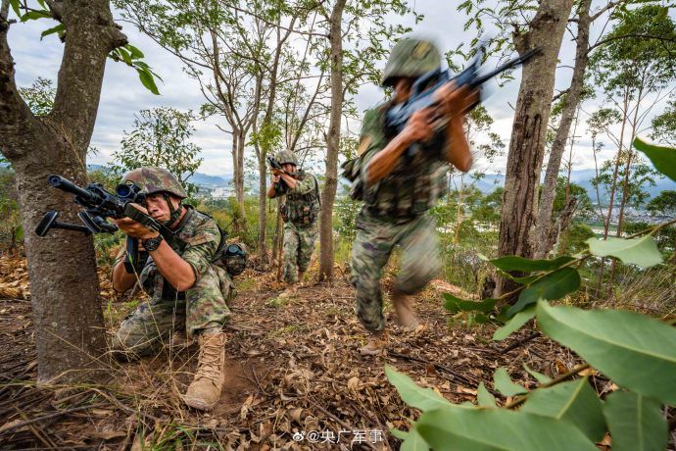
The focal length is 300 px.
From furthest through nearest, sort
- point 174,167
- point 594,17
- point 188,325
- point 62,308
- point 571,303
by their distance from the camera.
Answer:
1. point 594,17
2. point 174,167
3. point 571,303
4. point 188,325
5. point 62,308

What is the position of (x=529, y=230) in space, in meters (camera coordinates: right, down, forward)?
(1.61, 0.05, 2.52)

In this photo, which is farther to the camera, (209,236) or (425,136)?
(209,236)

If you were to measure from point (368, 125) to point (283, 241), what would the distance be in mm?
3406

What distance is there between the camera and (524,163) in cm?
249

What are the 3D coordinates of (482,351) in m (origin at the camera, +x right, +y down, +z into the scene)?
(1.13, 0.98, 2.34)

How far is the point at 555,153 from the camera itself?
6832 millimetres

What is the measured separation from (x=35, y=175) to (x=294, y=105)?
11330 millimetres

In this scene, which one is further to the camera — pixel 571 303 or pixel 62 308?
pixel 571 303

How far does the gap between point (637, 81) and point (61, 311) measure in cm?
1669

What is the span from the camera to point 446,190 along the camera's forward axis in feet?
7.15

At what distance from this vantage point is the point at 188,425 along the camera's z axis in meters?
1.43

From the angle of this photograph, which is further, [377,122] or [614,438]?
[377,122]

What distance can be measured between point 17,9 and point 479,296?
464 cm

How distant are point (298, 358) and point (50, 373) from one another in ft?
4.54

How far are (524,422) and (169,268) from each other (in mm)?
2016

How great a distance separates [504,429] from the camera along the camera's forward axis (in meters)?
0.31

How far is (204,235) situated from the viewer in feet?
7.47

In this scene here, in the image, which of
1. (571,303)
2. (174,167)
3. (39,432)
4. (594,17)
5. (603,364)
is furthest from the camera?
(594,17)

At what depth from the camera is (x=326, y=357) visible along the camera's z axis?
223 cm

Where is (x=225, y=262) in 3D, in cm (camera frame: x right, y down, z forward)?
(-99, 32, 264)

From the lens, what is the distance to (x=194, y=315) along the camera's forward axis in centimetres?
211

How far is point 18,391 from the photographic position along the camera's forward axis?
1.57 metres
